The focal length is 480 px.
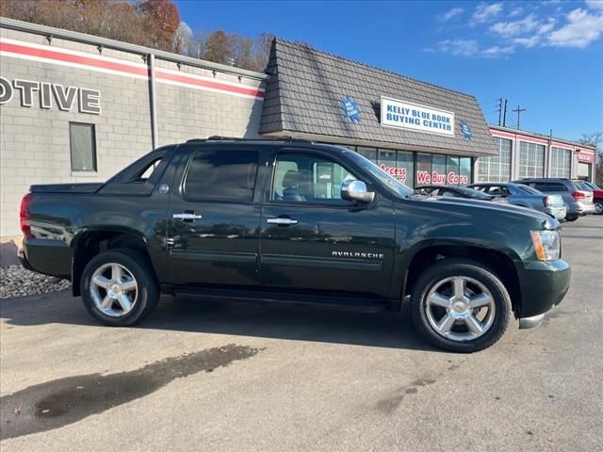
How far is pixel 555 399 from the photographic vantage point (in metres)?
3.38

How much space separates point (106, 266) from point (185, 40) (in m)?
27.4

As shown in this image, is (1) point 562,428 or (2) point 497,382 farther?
(2) point 497,382

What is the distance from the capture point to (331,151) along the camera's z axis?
4766mm

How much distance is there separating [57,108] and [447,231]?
9586mm

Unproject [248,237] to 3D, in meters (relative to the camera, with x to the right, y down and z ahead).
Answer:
(-0.52, 0.11, 4.68)

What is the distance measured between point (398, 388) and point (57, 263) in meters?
3.79

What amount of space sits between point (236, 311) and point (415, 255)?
2349mm

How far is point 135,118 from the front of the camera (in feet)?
39.0

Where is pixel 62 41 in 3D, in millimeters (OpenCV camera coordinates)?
(-5255, -4053, 10625)

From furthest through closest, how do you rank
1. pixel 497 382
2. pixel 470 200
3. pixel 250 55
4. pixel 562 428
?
pixel 250 55 → pixel 470 200 → pixel 497 382 → pixel 562 428

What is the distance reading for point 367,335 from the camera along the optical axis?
15.7 feet

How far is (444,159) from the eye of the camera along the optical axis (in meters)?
22.9

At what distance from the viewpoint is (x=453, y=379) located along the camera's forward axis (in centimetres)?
374

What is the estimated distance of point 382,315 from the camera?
215 inches

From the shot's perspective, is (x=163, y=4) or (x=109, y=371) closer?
(x=109, y=371)

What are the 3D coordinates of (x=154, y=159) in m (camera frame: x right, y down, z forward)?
(-1.58, -0.72, 5.21)

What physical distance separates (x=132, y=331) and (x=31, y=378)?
117 cm

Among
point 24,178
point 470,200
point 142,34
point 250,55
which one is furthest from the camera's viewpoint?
point 250,55

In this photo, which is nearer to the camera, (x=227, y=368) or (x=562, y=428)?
(x=562, y=428)

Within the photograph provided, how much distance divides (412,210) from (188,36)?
30482 millimetres

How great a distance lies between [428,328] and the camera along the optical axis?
4.34 metres

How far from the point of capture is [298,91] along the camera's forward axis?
1458 centimetres
